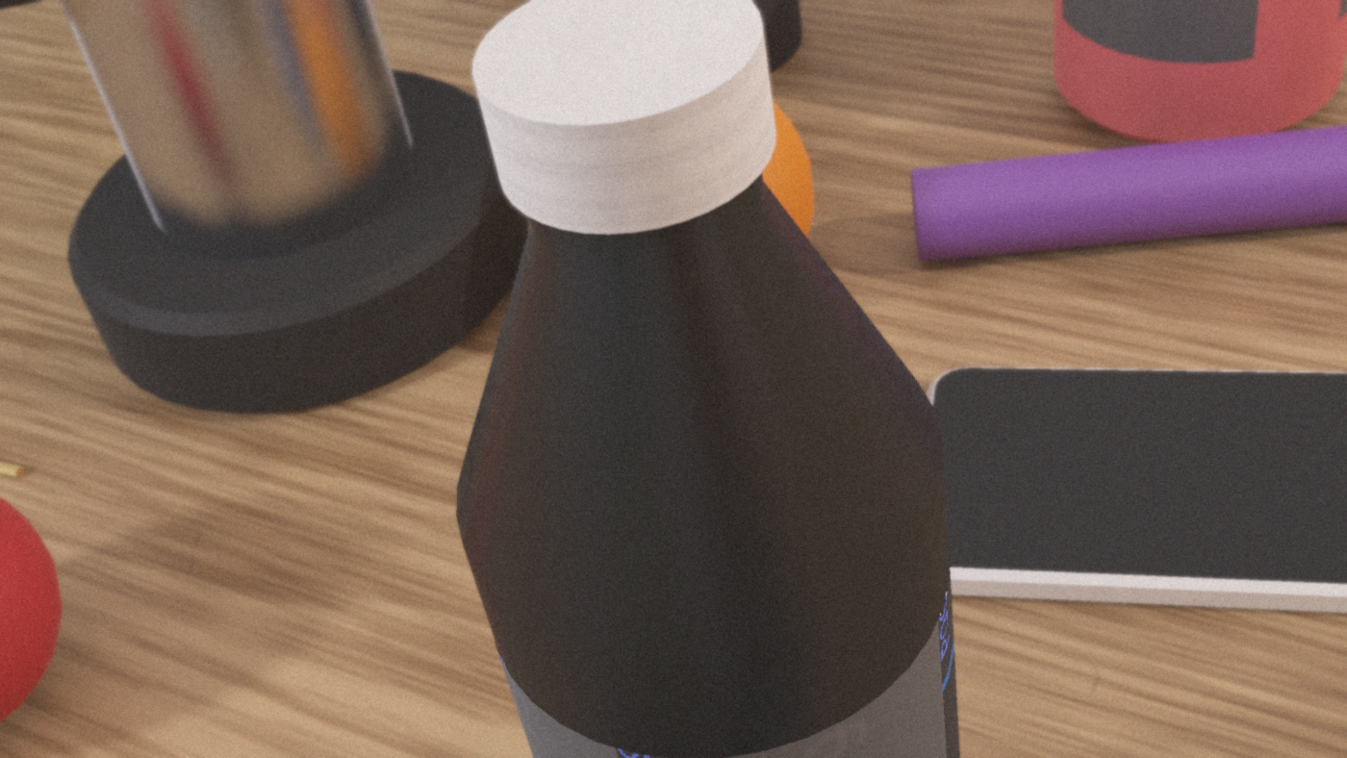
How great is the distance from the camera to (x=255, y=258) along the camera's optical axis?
439mm

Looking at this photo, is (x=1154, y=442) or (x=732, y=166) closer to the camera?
(x=732, y=166)

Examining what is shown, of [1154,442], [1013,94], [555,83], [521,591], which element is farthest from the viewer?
[1013,94]

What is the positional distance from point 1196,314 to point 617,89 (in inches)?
11.58

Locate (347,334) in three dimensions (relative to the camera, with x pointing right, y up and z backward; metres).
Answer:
(-0.084, 0.012, -0.428)

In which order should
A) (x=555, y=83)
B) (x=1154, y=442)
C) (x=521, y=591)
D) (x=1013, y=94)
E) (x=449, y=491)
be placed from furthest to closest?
(x=1013, y=94) > (x=449, y=491) > (x=1154, y=442) > (x=521, y=591) > (x=555, y=83)

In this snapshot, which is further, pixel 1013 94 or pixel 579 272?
pixel 1013 94

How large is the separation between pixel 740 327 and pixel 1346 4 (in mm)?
346

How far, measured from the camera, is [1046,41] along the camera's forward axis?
0.528 m

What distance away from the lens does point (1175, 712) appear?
33.3 cm

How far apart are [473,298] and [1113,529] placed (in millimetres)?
183

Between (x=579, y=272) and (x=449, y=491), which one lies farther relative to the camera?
(x=449, y=491)

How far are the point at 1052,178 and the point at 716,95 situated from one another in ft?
0.949

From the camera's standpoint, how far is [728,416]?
6.99 inches

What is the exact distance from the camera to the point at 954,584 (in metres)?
0.359

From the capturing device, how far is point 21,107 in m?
0.596

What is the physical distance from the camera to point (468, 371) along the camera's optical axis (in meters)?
0.446

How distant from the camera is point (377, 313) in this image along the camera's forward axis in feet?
1.405

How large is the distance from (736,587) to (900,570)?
21mm

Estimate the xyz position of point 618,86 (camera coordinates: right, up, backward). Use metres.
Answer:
(-0.005, 0.029, -0.162)

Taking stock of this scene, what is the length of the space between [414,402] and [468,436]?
22 mm

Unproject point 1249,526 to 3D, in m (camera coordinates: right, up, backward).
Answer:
(0.124, -0.032, -0.355)

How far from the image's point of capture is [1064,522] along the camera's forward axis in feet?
1.193
